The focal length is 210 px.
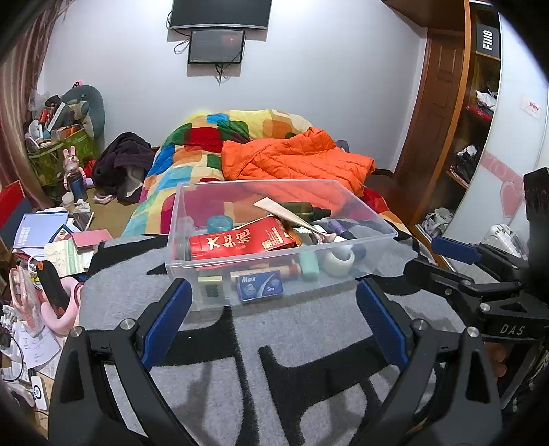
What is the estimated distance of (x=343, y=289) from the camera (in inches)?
9.65

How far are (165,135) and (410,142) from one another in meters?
2.501

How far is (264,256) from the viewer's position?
0.175 metres

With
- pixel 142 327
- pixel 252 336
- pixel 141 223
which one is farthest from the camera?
pixel 141 223

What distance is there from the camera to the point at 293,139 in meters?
0.666

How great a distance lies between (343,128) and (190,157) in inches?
65.56

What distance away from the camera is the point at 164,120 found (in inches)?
55.01

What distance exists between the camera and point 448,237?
109.7 cm

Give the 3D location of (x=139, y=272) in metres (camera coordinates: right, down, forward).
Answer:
(-0.167, 0.063, 0.216)

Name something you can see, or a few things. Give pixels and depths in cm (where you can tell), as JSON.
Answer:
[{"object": "tape roll", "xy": [338, 261], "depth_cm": 21.9}, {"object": "dark green spray bottle", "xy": [302, 209], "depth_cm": 33.2}, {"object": "clear plastic bin", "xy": [191, 271]}, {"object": "red tea box", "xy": [240, 242], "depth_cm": 26.0}, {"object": "wardrobe", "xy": [463, 137]}, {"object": "blue Max box", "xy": [260, 285], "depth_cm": 20.0}]

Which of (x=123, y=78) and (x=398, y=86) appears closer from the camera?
(x=123, y=78)

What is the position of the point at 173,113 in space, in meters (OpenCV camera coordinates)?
(-0.814, -0.868, 1.388)

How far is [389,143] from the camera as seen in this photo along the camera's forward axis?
2080 millimetres

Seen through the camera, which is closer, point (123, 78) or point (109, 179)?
point (109, 179)

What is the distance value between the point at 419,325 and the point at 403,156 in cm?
261.3

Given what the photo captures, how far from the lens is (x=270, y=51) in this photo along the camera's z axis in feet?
4.125

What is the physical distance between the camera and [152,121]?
4.468ft

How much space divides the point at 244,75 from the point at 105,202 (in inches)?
52.73
